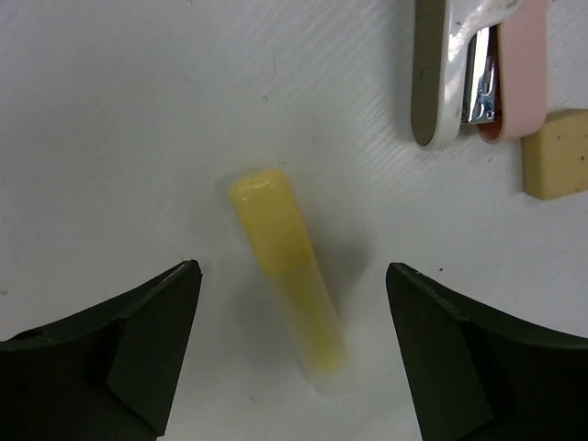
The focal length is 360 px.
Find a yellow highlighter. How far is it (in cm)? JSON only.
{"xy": [262, 197], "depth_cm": 13.6}
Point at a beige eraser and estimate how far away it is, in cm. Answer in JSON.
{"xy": [554, 152], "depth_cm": 13.9}
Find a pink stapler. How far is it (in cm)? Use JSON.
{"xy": [480, 50], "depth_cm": 11.5}
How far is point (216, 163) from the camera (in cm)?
14.8
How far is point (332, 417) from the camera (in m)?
0.197
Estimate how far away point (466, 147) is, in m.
0.149
